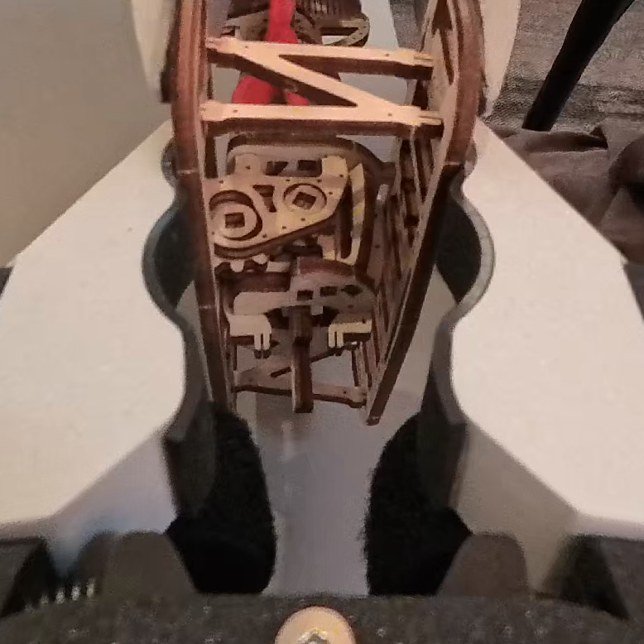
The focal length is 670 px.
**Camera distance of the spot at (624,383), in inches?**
The camera is 3.1in from the spot at (624,383).

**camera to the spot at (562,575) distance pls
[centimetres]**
It's about 7.2cm away.

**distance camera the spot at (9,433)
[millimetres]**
Close to 74mm.

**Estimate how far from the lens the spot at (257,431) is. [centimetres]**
I'd say 23.8cm.

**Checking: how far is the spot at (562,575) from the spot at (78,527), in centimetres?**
About 4.7cm.

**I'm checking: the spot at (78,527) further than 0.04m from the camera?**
Yes.

